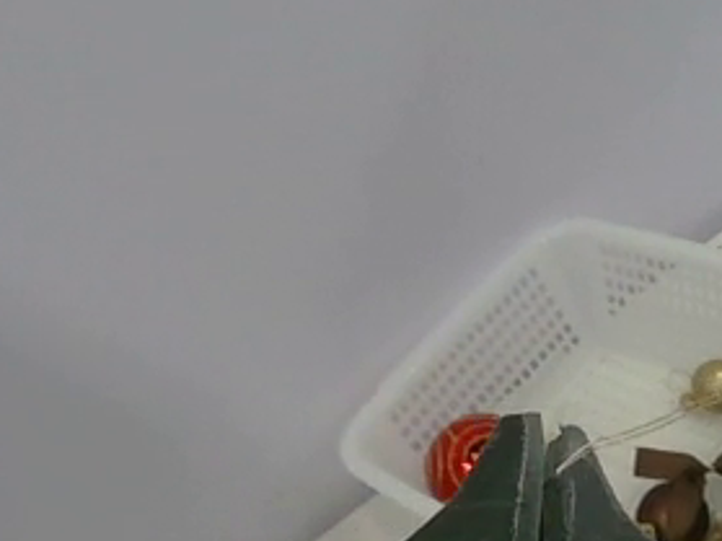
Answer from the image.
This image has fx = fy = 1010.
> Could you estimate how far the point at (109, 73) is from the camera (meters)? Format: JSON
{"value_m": 0.595}
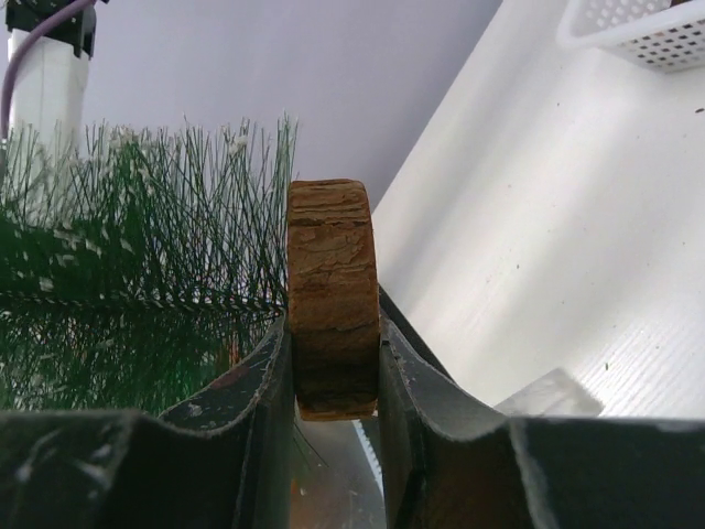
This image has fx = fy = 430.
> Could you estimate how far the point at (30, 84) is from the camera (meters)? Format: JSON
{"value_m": 0.394}
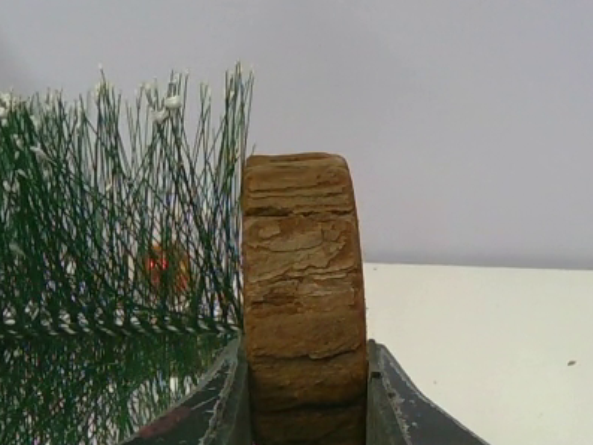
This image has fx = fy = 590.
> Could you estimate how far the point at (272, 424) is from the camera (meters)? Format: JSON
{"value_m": 0.123}
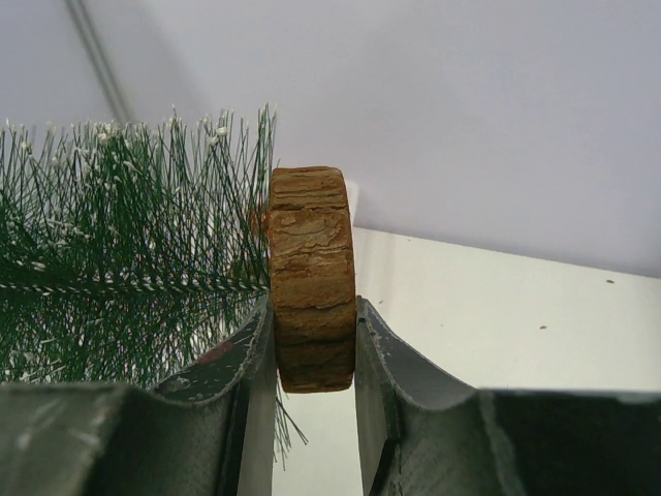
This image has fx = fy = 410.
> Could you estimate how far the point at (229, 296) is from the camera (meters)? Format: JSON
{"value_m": 0.166}
